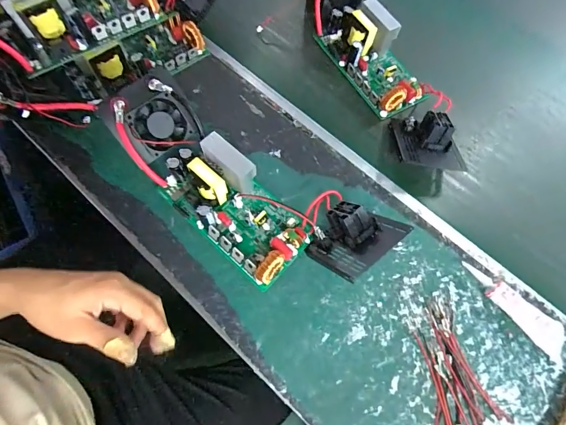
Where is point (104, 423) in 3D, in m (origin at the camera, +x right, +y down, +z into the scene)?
(-0.235, 0.278, 0.462)

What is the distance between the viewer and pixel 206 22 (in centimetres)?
56.5

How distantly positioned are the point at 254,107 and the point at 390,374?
1.278ft

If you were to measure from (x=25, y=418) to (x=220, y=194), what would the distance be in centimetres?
29.4

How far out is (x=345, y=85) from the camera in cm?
55.0

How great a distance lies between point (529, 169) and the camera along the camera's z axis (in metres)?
1.531

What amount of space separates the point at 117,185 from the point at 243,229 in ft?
0.599

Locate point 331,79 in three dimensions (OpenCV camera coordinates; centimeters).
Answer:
(7.8, -21.2, 55.8)

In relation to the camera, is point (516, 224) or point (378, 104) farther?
point (516, 224)

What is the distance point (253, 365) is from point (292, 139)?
0.298m

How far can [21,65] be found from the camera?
43.2 centimetres

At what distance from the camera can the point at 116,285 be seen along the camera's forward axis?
0.335 metres

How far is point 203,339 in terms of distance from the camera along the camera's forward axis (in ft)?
1.923

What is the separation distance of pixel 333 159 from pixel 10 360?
45.5cm

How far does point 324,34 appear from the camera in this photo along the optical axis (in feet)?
1.863

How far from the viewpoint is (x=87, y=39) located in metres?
0.449

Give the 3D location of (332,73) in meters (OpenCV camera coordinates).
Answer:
(0.079, -0.221, 0.557)

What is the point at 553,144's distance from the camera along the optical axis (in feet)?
4.727

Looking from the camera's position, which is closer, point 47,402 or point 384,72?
point 47,402

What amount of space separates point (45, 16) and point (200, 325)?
48.6 cm

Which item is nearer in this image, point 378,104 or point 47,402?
point 47,402

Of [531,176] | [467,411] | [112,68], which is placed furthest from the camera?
[531,176]

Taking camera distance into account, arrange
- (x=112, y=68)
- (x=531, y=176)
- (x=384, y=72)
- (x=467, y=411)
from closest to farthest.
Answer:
(x=467, y=411)
(x=112, y=68)
(x=384, y=72)
(x=531, y=176)
